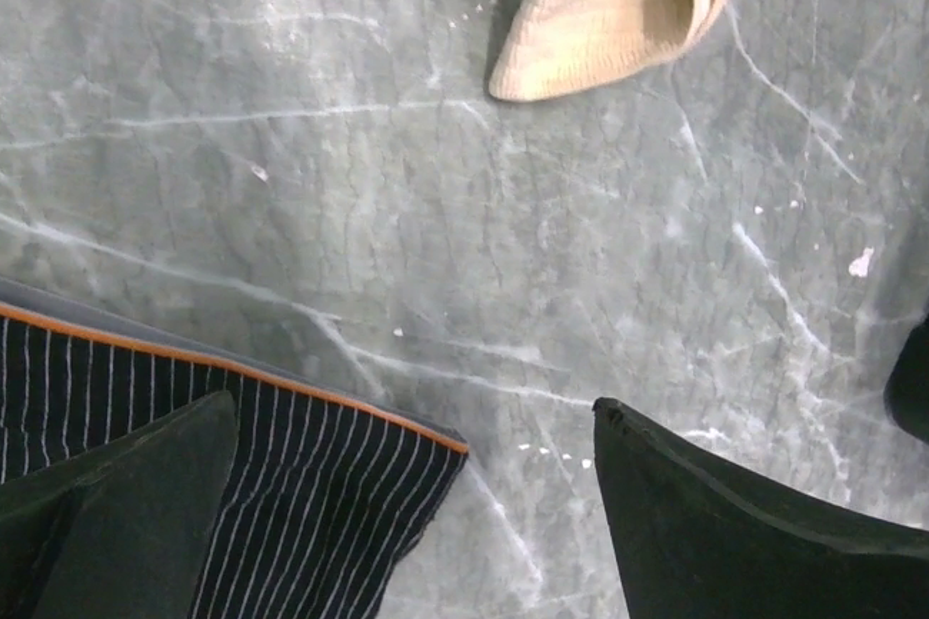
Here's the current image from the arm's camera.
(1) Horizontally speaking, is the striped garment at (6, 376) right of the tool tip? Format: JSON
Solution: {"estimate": false}
